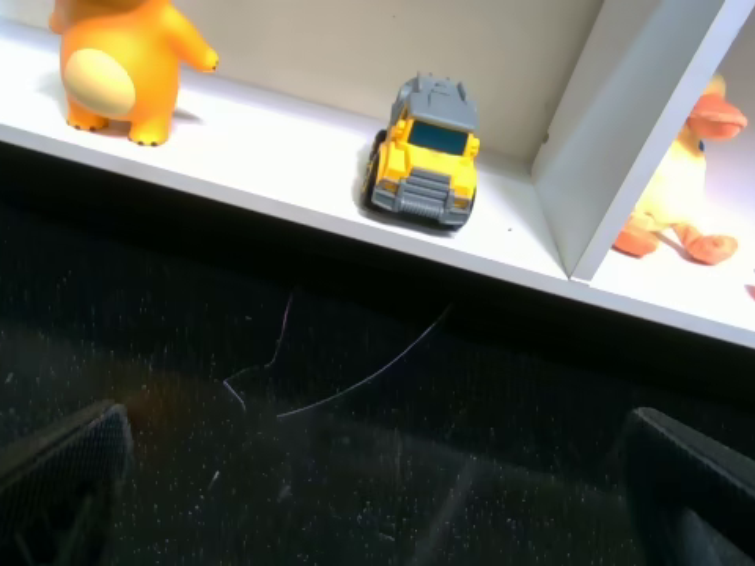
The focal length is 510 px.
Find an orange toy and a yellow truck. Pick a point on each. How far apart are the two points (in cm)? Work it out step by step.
Orange toy: pixel (128, 63), depth ≈ 28.6 cm
Yellow truck: pixel (425, 150), depth ≈ 28.1 cm
Difference in the image plane ≈ 17.4 cm
Depth difference = 28.6 - 28.1 = 0.5 cm
Straight-line distance = √(difference in the image plane² + depth difference²) = √(17.4² + 0.5²) = 17.4 cm
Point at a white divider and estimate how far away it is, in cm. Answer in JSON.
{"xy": [637, 128], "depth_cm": 26.9}
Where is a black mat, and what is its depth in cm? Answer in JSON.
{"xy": [165, 315], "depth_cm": 33.6}
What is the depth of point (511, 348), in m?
0.387
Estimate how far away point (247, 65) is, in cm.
44.8
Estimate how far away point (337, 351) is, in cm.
34.3
